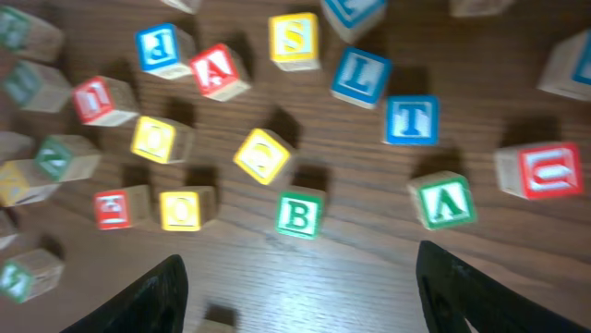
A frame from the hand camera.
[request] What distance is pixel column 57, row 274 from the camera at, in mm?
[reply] 286 mm
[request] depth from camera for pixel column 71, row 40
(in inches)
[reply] 10.6 in
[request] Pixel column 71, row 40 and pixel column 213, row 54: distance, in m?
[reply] 0.159 m
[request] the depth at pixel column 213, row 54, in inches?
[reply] 8.3 in
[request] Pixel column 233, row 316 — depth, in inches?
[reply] 10.1 in
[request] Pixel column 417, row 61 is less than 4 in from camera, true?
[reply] no
